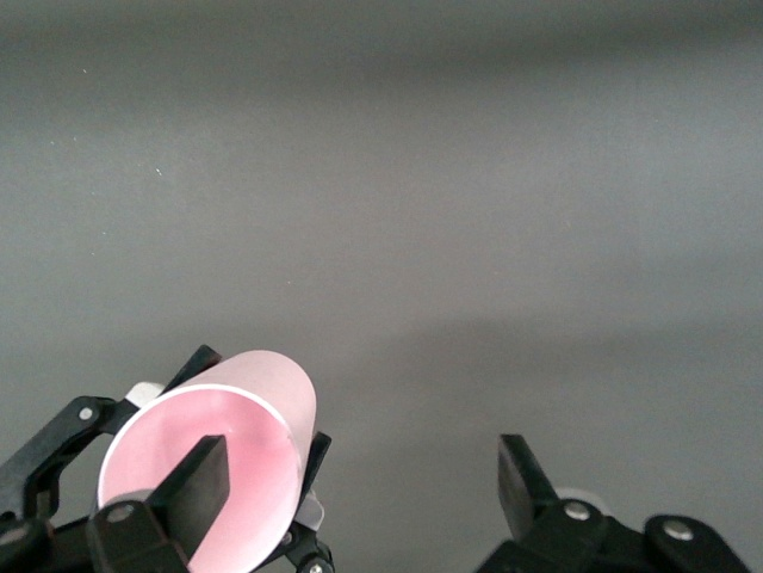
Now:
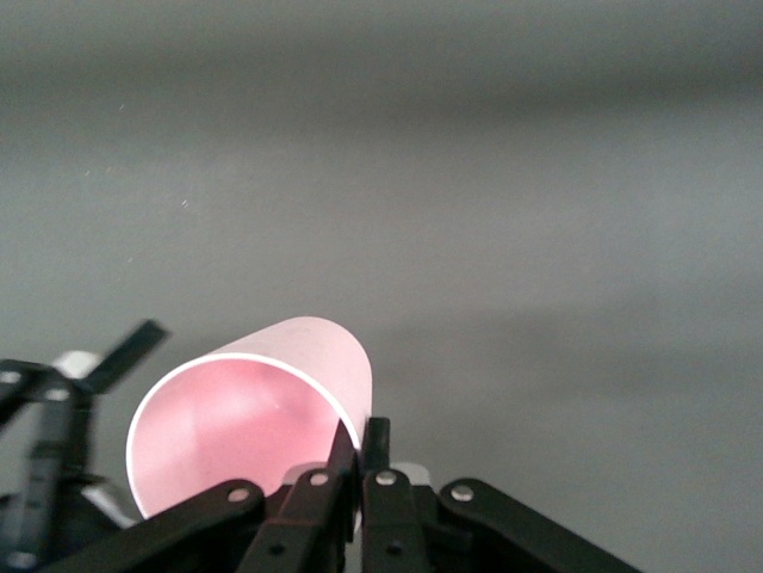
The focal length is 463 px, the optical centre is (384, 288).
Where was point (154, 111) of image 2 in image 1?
[120, 74]
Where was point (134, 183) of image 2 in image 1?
[103, 151]
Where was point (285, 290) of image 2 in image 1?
[267, 258]
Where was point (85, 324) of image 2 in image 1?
[59, 302]
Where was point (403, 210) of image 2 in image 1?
[386, 171]
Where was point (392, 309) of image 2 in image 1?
[378, 274]
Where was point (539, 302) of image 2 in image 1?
[526, 261]
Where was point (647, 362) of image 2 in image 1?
[634, 317]
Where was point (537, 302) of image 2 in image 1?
[523, 261]
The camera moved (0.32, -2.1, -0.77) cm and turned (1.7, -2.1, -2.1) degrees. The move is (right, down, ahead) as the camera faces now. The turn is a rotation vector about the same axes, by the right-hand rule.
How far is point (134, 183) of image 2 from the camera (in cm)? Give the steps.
Match in image 1: (103, 151)
Lens distortion: small
With the camera's turn undone = (103, 151) rotated by (-1.7, 2.1, 2.1) degrees = (133, 159)
Parallax in y = 159 - 183 = -24 px
Pixels from centre = 159 - 288 = -129 px
Depth = (focal length * move down - pixels from centre * move ahead) / parallax = (463 * (-2.1) - (-129) * (-0.77)) / (-24) = (-972.3 - 99.33) / (-24) = -1071.63 / (-24) = 44.7 cm
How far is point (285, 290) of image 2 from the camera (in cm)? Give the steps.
Match in image 1: (267, 258)
Lens distortion: small
With the camera's turn undone = (267, 258) rotated by (-1.7, 2.1, 2.1) degrees = (286, 268)
Parallax in y = 268 - 290 = -22 px
Pixels from centre = 268 - 288 = -20 px
Depth = (focal length * move down - pixels from centre * move ahead) / parallax = (463 * (-2.1) - (-20) * (-0.77)) / (-22) = (-972.3 - 15.4) / (-22) = -987.7 / (-22) = 44.9 cm
